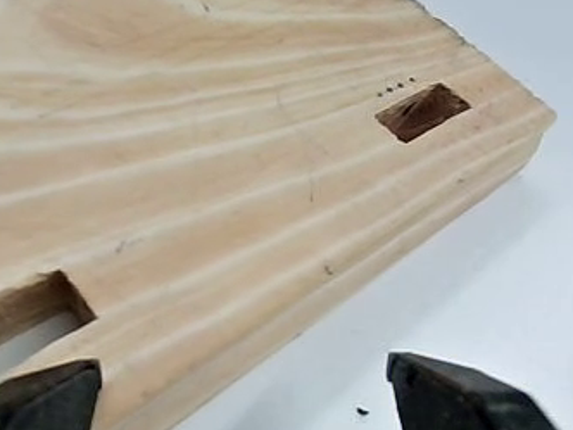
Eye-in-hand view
Estimate how far from the lens the board @ <147, 116> is. Use inches.
Approximately 6.1in

Between the surface at <164, 97> and the surface at <133, 389>, which is at greater depth?
The surface at <164, 97>

Of the two, the surface at <130, 28> and the surface at <88, 330>, which is closest to the camera?
The surface at <88, 330>

In this picture, how far from the camera is the surface at <335, 292> in inches?
Approximately 6.0in

